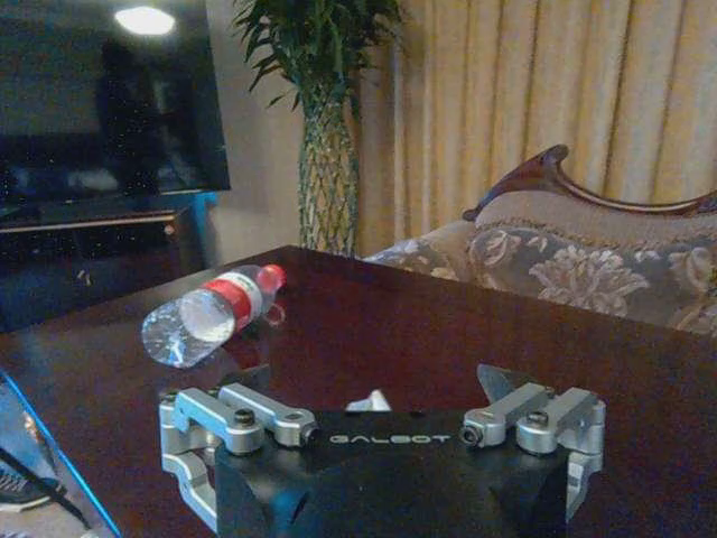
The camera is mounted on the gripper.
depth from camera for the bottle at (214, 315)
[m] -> 0.41
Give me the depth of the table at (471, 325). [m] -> 0.47
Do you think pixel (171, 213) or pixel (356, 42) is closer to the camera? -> pixel (356, 42)
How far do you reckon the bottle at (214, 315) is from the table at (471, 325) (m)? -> 0.27
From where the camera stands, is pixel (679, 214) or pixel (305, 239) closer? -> pixel (679, 214)
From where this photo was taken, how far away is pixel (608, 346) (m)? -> 0.41
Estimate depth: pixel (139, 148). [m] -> 2.17
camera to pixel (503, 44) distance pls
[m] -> 2.04
